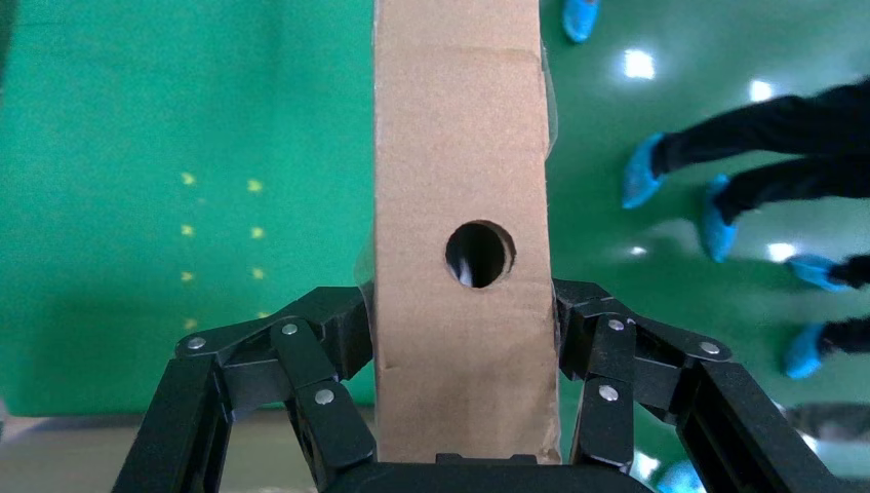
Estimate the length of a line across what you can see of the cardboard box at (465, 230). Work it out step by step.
Actual size ≈ 4.8 cm
Opposite edges: (375, 233), (547, 228)
Size in the image = √((547 - 375)² + (233 - 228)²) = 172 px
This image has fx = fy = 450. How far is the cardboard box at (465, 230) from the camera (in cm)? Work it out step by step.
Depth = focal length · actual size / size in the image = 450 · 4.8 / 172 = 12.6 cm
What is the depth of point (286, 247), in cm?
52.6
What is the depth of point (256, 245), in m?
0.52
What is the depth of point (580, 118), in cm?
80.9
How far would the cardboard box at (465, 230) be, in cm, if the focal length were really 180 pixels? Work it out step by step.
Depth = focal length · actual size / size in the image = 180 · 4.8 / 172 = 5.0 cm
